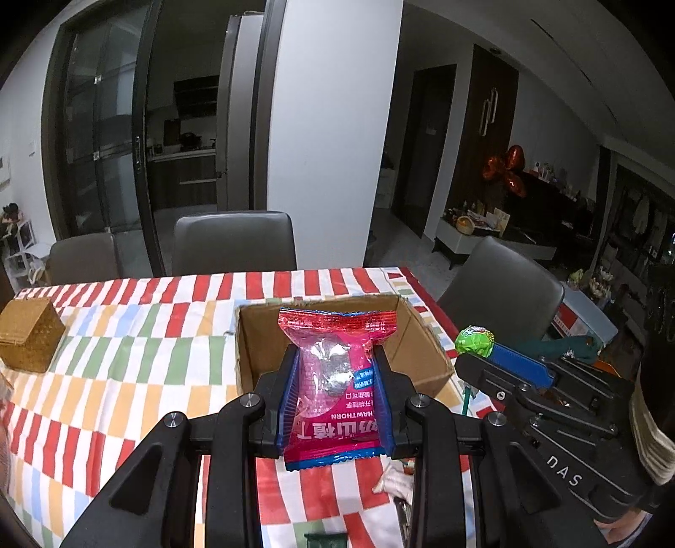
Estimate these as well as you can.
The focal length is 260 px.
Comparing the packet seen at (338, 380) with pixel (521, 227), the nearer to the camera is the packet seen at (338, 380).
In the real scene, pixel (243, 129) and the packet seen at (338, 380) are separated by 1.44 m, point to point.
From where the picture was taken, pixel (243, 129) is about 1.14 m away.
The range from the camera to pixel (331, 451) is 0.10 m.
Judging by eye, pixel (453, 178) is 2.18 m from the camera.
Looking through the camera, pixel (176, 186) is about 2.69 m away.
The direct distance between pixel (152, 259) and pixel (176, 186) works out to 1.92 m.
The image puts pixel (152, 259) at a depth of 1.36 m.
